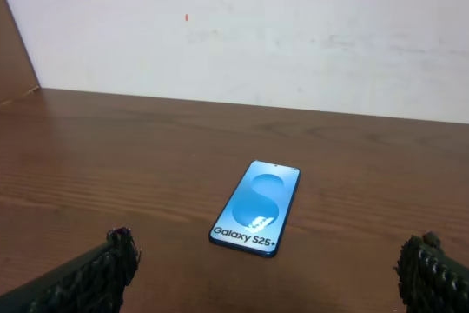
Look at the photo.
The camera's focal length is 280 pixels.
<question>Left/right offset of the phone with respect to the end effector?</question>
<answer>2.0 cm to the left</answer>
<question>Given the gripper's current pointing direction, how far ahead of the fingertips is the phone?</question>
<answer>17.3 cm</answer>
